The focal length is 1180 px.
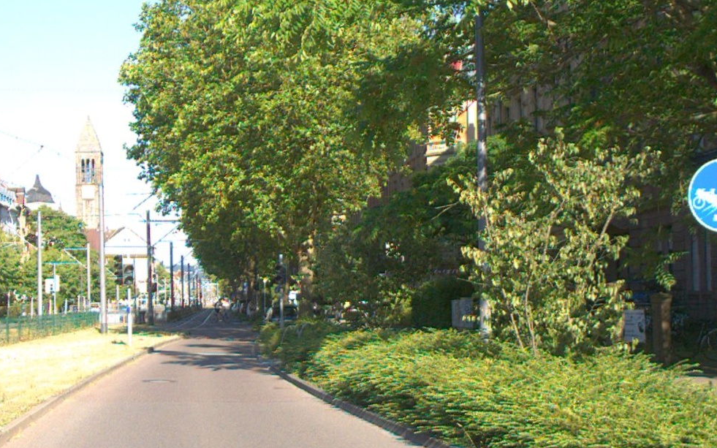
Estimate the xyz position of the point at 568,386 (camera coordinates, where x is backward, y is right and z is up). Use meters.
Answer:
(-11.64, 2.02, -1.51)

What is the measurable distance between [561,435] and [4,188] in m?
35.0

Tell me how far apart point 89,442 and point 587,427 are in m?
6.05

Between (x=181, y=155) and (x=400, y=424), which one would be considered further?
(x=181, y=155)

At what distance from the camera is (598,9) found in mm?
13948

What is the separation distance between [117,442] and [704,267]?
29464mm

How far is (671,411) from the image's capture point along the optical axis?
10.3 meters

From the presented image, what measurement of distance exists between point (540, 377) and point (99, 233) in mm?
51816

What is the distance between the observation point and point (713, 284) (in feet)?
126

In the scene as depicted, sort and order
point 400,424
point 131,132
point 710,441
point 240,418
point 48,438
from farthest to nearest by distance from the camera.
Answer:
point 131,132 > point 240,418 > point 400,424 > point 48,438 > point 710,441

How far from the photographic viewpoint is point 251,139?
4492 centimetres

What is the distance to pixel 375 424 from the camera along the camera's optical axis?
1574cm

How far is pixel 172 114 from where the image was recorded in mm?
43681

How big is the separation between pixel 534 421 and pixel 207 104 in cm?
3346

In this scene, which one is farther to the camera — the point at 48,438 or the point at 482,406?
the point at 48,438

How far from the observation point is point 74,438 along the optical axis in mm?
13875

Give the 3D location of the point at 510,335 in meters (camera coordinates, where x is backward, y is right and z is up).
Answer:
(-14.08, 1.78, -1.26)

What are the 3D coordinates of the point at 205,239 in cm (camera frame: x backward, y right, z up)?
(-5176, -677, -64)

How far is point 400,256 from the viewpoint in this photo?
86.0 feet

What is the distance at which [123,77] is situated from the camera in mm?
49074

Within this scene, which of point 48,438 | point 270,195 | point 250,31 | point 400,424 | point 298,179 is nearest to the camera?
point 48,438

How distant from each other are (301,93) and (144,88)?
7164 mm

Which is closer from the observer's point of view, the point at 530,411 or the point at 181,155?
the point at 530,411
